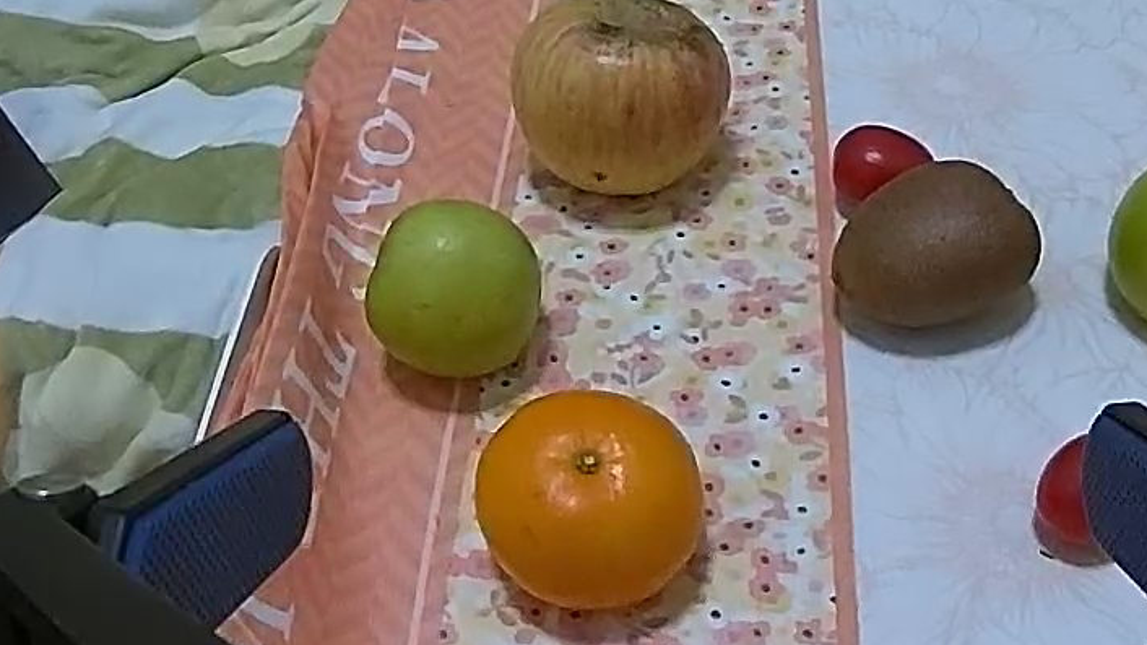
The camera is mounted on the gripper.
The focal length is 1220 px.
Operator: Calling sorted(objects, key=lambda o: o.y) on pixel coordinates with y pointing down, which is last, the brownish apple at (623,90) or the big orange at (590,496)?
Options: the big orange | the brownish apple
Robot: the big orange
Operator: Scanning this photo from top to bottom, which do you reach first, the brownish apple at (623,90) or the big orange at (590,496)?
Options: the big orange | the brownish apple
Robot: the brownish apple
